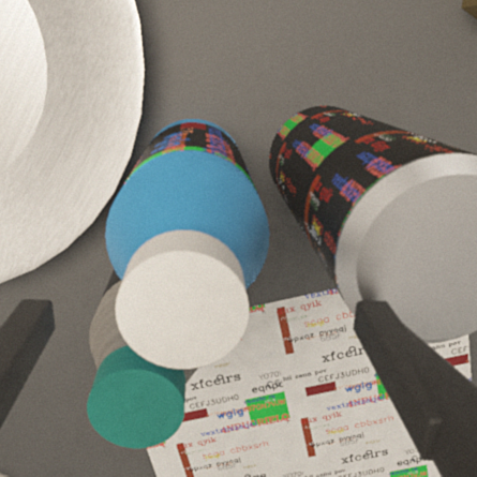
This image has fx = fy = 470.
the can @ column 407, row 220 side relative to gripper (left/right): right
fingertip offset to the bottle @ column 183, row 267 (centimetres; use signs: + is right and down and forward): [0, -2, -1]
point column 3, row 318 horizontal offset from tool tip (centimetres; count right as positive): -12
point column 3, row 318 along-axis offset from the fingertips (centimetres): 13
Vertical direction from the gripper's centerline to the can @ column 407, row 220 in wrist view: up
